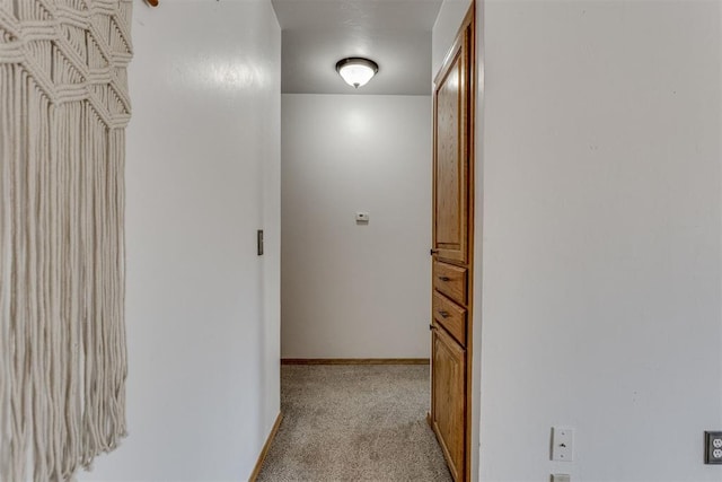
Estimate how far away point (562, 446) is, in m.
1.28
